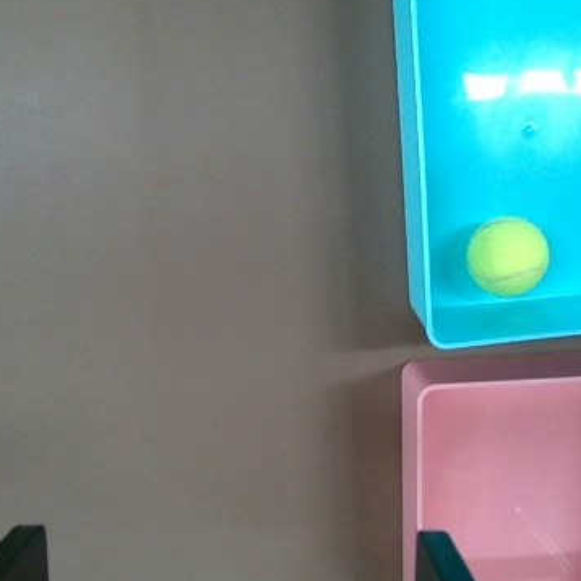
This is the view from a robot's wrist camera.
<question>Must the end effector translate rightward to align with the tennis ball?
Options: Yes | No</question>
<answer>Yes</answer>
<question>How much farther forward along the gripper's axis is the tennis ball than the fingertips?
Options: 35 centimeters | 66 centimeters</question>
<answer>35 centimeters</answer>
<question>Up or down in my own frame, to aim at the tennis ball?
Options: down | up</question>
<answer>up</answer>
